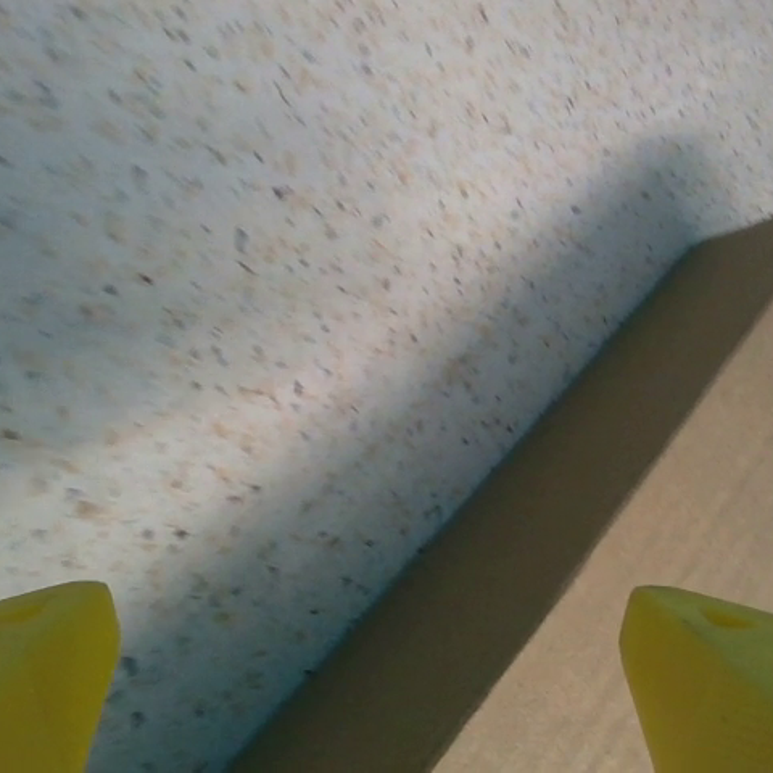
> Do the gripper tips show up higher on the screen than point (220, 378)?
No.
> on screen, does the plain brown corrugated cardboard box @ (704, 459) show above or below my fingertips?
In the shot, the plain brown corrugated cardboard box @ (704, 459) is above the fingertips.
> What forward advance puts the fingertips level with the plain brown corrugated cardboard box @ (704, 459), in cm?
Approximately 6.1 cm.
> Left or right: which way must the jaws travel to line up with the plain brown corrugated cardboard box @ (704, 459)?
I'm going with right.
